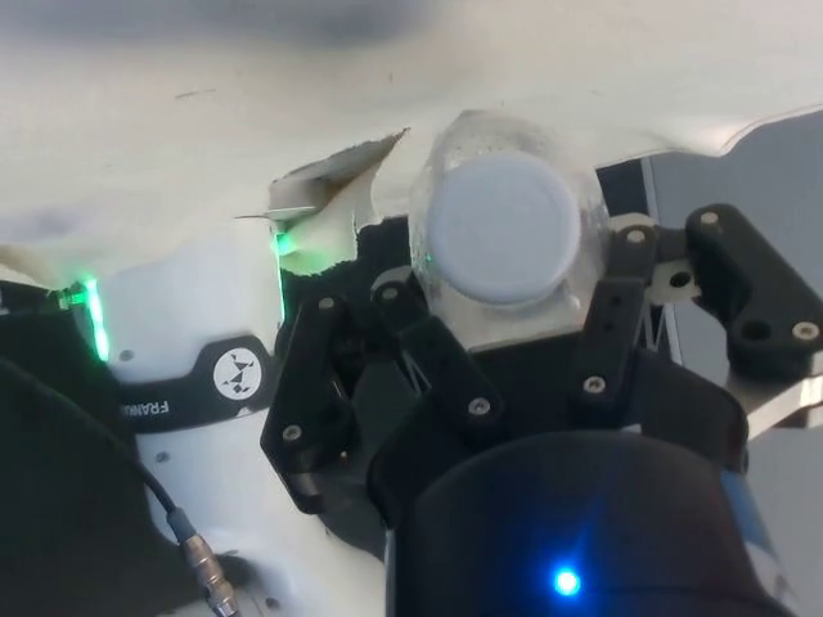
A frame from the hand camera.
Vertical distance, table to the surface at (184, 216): 1.7 cm.
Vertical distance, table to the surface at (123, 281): 4.6 cm.
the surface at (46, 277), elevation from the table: 3.5 cm.
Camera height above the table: 8.5 cm.
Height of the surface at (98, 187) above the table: 0.0 cm.
